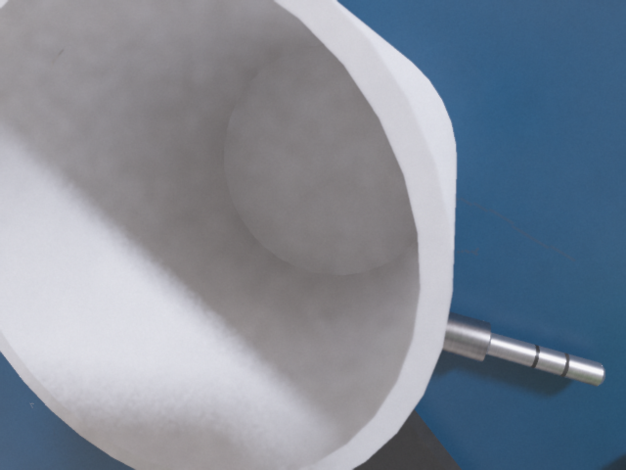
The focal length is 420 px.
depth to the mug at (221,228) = 12.5 cm.
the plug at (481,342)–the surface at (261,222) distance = 7.3 cm.
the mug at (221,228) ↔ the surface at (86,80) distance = 6.0 cm.
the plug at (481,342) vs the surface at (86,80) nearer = The surface at (86,80).
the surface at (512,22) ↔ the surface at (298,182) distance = 6.8 cm.
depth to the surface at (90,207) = 8.4 cm.
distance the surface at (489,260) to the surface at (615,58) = 5.6 cm.
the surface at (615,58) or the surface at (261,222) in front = The surface at (615,58).
